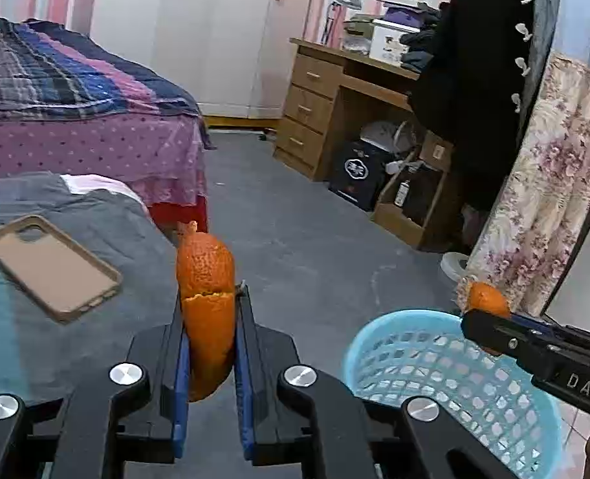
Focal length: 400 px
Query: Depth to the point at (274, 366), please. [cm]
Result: 8.6 centimetres
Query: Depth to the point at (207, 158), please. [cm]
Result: 210.1 centimetres
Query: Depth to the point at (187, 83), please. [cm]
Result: 232.2 centimetres
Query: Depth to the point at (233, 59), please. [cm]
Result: 243.7 centimetres
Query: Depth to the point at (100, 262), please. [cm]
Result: 33.2 centimetres
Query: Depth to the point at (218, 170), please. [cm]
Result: 197.6 centimetres
